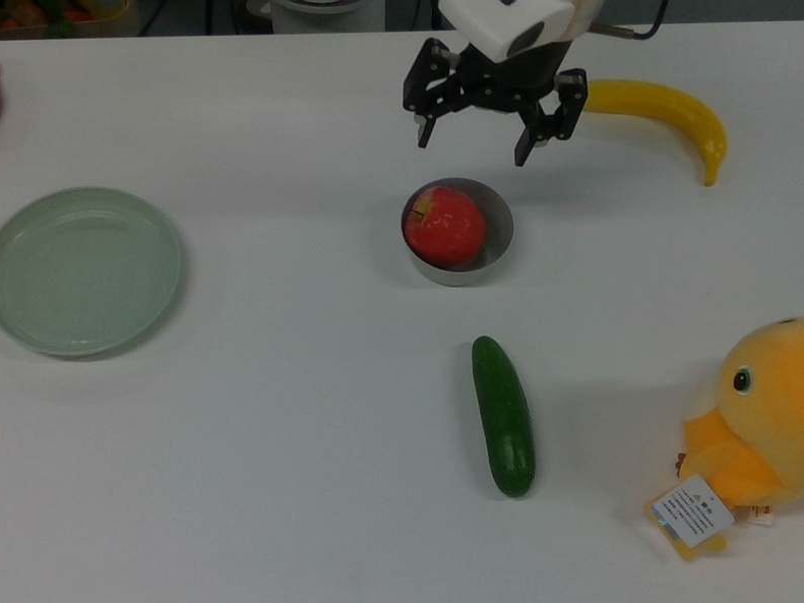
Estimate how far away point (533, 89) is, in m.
0.753
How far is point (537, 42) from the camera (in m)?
0.651
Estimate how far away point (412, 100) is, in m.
0.764
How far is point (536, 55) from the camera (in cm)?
68.7
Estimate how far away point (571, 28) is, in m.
0.660
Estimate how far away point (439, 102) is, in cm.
76.9
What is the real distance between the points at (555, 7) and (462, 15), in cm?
6.4
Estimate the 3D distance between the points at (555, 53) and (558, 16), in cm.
5.4
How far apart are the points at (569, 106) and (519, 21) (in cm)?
15.4
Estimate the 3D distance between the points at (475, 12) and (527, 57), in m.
0.077
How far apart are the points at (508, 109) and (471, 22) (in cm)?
15.1
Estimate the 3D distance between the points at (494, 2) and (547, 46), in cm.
7.1
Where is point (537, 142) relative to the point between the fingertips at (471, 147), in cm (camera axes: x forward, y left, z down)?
-1.8, -5.8, 0.0
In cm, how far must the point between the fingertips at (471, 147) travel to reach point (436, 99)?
6.5
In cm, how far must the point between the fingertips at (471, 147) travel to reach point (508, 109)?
6.8
